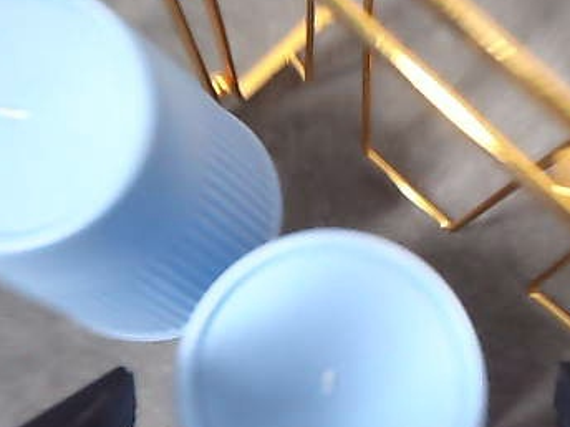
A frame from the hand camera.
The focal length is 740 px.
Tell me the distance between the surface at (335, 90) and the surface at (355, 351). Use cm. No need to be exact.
I get 18 cm.

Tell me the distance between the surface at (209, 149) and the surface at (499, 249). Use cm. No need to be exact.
I get 15 cm.

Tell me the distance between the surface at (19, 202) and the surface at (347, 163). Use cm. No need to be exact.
I get 17 cm.

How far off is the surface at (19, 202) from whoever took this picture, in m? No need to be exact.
0.14 m or so.

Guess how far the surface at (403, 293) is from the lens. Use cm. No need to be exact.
About 13 cm.

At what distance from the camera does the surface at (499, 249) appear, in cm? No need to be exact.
About 28 cm.

